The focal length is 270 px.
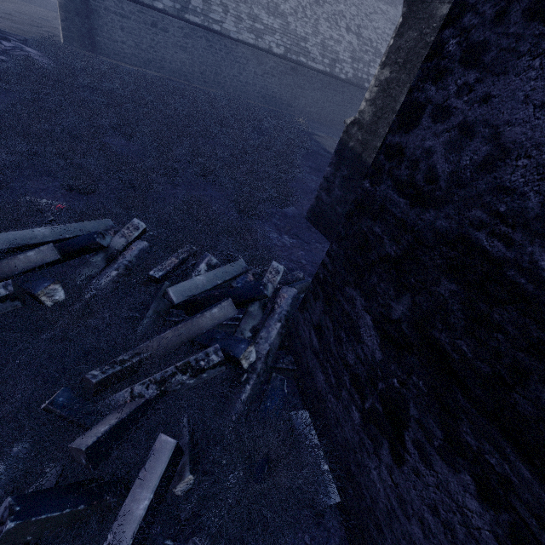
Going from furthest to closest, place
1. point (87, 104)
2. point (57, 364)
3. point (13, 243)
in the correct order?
point (87, 104) → point (13, 243) → point (57, 364)

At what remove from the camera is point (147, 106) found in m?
8.55

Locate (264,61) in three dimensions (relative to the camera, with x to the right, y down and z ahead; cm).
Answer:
(-51, -1318, 1705)

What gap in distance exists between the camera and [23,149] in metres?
4.55

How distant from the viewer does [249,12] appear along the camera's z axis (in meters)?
16.3

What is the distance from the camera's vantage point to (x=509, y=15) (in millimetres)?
1308

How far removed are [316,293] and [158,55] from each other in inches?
767

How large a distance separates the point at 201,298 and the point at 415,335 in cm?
240

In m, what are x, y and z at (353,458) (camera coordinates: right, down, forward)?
(0.65, 1.48, 2.17)

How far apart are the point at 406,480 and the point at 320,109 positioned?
2232cm

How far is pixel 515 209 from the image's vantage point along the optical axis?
48.5 inches

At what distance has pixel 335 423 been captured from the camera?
7.92ft

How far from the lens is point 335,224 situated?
19.3 feet

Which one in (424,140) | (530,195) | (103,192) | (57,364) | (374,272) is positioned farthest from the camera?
(103,192)

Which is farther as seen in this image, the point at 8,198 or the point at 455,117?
the point at 8,198

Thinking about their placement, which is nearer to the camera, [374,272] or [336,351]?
[374,272]

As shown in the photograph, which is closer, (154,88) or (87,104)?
(87,104)

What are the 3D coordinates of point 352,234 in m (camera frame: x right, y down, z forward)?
(0.68, -0.32, 2.32)

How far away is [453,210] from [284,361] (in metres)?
2.32

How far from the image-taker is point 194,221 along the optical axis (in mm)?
4520

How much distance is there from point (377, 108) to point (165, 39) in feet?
54.9

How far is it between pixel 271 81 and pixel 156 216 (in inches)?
706

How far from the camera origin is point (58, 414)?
1.87 m
